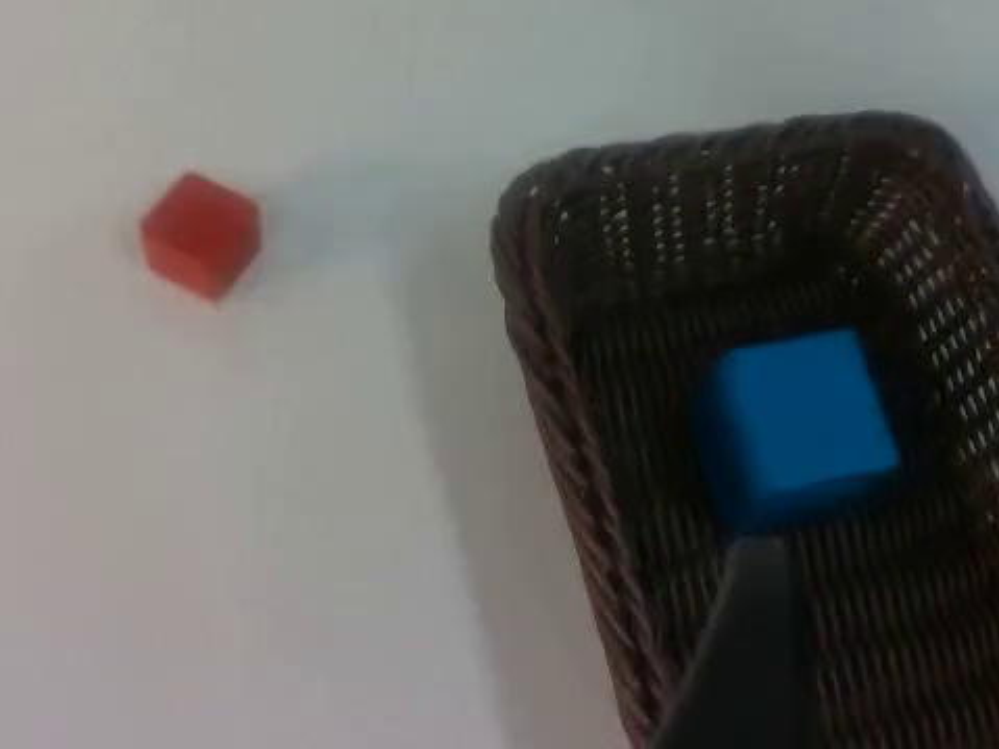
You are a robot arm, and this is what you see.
Question: open gripper how much for the small blue cube near (795, 437)?
Answer: ~6.5 cm

Question: Estimate the real-world distance between the small blue cube near (795, 437) and the small red block near (201, 232).
Answer: ~21.4 cm

